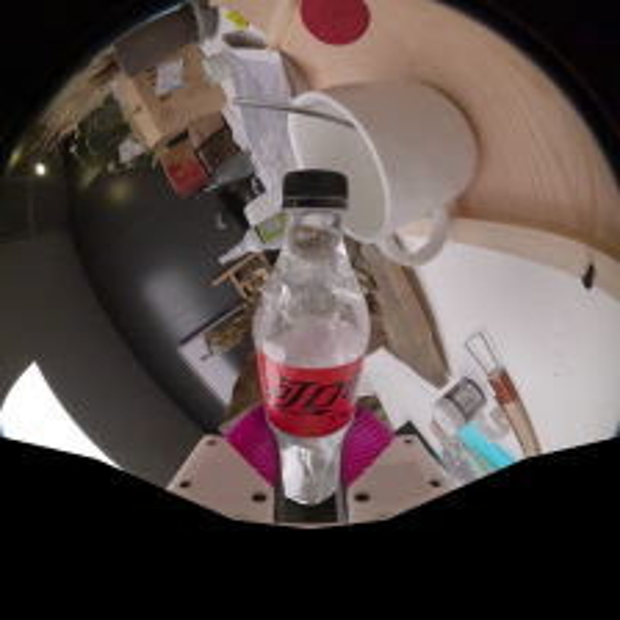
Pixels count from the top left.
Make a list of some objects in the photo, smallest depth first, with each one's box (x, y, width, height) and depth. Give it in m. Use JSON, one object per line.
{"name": "white mug", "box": [288, 83, 188, 183], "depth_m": 0.073}
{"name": "white paper", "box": [365, 349, 70, 88], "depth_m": 0.703}
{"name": "cardboard box", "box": [161, 138, 47, 61], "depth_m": 1.417}
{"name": "cardboard box", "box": [197, 125, 44, 49], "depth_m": 1.507}

